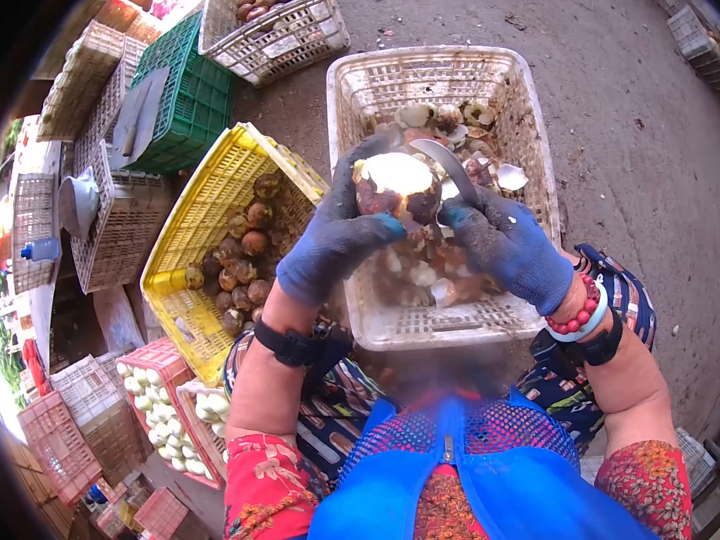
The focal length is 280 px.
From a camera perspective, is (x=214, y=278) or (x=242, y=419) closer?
(x=242, y=419)

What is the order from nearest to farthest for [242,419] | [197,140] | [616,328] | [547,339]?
[616,328] → [547,339] → [242,419] → [197,140]

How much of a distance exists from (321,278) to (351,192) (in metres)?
0.081

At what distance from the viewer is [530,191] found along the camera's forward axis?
16.85 inches

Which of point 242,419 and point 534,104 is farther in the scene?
point 534,104

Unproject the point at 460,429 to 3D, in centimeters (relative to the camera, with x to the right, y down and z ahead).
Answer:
(9.7, 16.1, 23.3)

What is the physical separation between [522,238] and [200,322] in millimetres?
782

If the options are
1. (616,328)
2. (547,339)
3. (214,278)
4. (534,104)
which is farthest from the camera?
(214,278)

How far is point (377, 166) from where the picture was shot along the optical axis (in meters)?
0.236

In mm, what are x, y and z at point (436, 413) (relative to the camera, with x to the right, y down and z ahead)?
(83, 161, 274)

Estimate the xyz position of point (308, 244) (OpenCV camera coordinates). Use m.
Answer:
(-0.044, -0.022, 0.235)

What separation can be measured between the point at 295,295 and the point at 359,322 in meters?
0.206

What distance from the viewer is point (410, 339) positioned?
17.16 inches

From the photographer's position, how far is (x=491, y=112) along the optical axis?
0.541 m

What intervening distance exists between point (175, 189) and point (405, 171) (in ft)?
3.201

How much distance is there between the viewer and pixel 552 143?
58.3 cm

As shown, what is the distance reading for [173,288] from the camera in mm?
688

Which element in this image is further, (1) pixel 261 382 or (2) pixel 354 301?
(2) pixel 354 301

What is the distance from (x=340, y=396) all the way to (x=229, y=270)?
54.7cm

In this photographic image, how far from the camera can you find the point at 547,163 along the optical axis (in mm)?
346

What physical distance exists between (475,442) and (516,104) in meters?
0.558

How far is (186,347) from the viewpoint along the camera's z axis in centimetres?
58.8

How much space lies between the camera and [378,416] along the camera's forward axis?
0.321 metres
